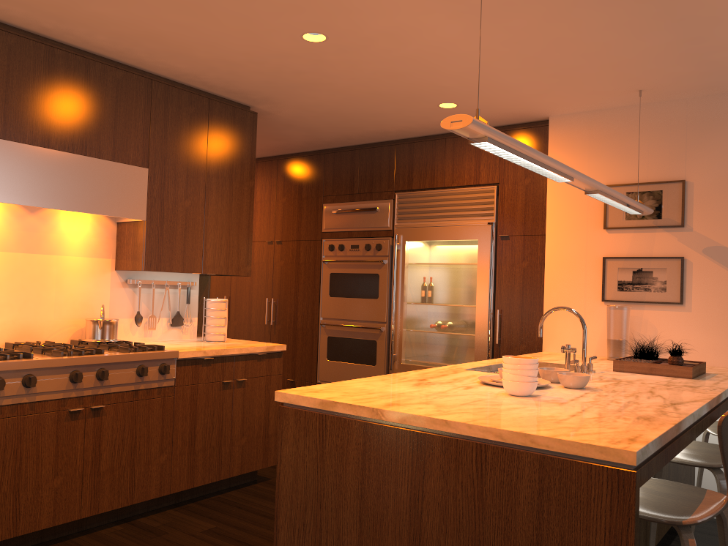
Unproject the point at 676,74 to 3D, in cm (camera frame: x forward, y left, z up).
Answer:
(369, -177, 113)

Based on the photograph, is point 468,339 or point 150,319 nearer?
point 150,319

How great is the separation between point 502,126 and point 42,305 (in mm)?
3407

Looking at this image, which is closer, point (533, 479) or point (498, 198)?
point (533, 479)

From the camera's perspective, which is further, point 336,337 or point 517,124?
point 336,337

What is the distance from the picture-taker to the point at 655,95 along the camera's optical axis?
409 centimetres

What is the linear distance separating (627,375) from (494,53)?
1824 millimetres

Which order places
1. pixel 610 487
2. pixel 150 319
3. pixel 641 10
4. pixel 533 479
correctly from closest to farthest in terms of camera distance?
pixel 610 487 < pixel 533 479 < pixel 641 10 < pixel 150 319

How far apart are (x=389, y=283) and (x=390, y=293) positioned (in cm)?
9

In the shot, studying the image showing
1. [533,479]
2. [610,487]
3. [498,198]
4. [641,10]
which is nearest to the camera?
[610,487]

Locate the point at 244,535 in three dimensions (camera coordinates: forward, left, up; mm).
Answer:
(3387, 622, -1372)

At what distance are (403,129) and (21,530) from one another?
3.71m

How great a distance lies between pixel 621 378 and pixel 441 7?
1968 mm

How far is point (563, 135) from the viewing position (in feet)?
15.0

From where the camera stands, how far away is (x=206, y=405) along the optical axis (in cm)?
389

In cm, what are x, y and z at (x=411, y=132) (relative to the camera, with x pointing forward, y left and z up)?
(526, -39, 113)

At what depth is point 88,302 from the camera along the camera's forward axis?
13.0ft

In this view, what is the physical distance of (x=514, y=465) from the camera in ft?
6.07

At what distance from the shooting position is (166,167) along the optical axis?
4.05 metres

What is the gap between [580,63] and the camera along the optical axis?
3.57 metres

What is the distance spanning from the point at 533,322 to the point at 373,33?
7.96ft

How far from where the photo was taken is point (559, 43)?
3308 millimetres

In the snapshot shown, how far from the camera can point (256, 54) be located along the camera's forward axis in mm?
3610
